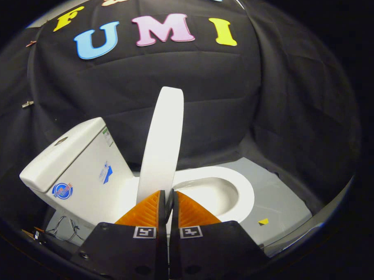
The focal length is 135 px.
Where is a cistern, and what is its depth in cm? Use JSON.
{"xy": [76, 169], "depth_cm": 24.9}
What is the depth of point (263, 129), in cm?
92.4
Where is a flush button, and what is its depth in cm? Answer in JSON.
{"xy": [61, 141], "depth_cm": 28.1}
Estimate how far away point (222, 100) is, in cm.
83.2
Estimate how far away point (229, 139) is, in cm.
103.9
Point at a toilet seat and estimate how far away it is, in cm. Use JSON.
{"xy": [237, 186], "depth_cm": 39.7}
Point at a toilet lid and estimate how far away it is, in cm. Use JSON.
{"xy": [162, 148], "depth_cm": 14.1}
